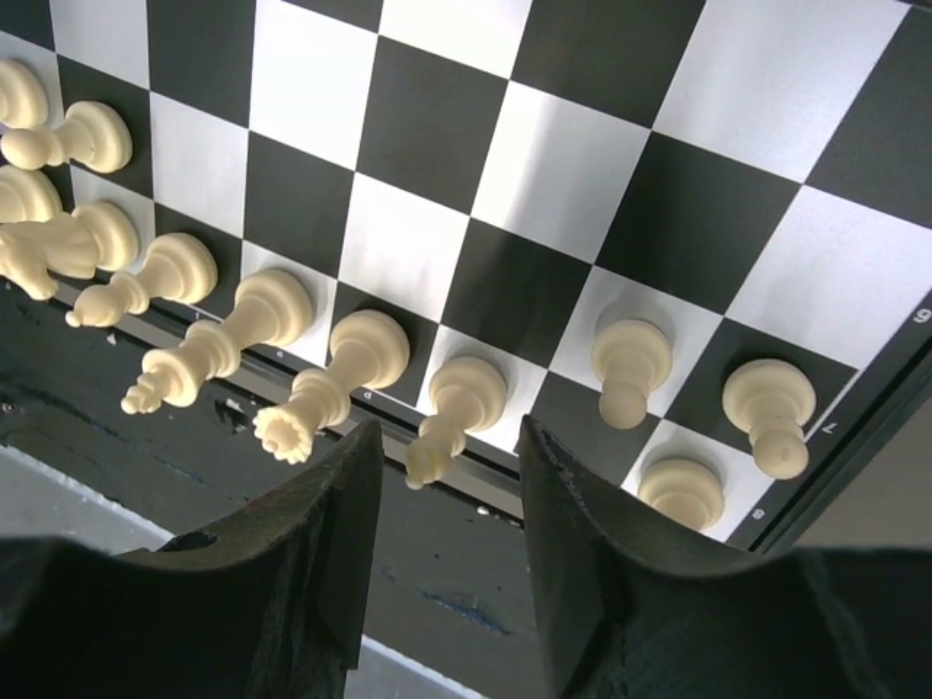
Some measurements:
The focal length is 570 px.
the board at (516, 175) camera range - 146mm
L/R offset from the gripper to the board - Right by 17mm
